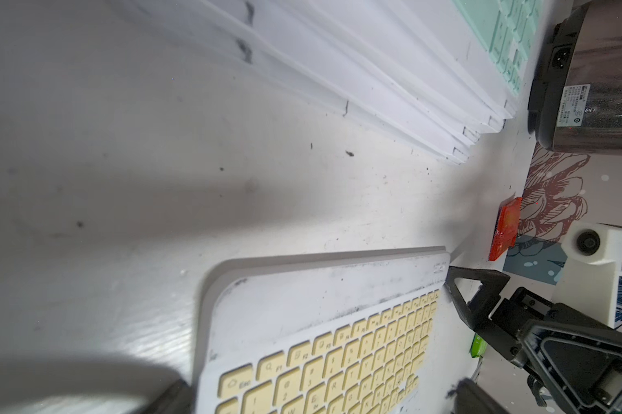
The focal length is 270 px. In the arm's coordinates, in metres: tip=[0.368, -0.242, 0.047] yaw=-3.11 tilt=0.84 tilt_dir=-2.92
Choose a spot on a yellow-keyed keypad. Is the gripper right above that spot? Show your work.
Yellow-keyed keypad: pixel (302, 405)
Spot straight below the gripper: (268, 349)
Gap right in the picture ~ 0.018 m
Gap up in the picture ~ -0.043 m
Picture right, in the arm's axes = (cos(yaw), sin(yaw)) = (cos(-3.11), sin(-3.11)) = (-1.000, -0.032)
Picture up, in the arm's axes = (-sin(yaw), cos(yaw)) = (0.032, -1.000)
Move = gap right * picture right + gap up * picture up = 0.018 * (-1.000, -0.032) + (-0.043) * (0.032, -1.000) = (-0.019, 0.042) m
Target = tip + move = (0.368, -0.242) + (-0.019, 0.042) = (0.349, -0.200) m
Distance to move = sqrt((-0.019)**2 + 0.042**2) = 0.046 m
Lined up (within 0.02 m)? 0.046 >= 0.02, so no
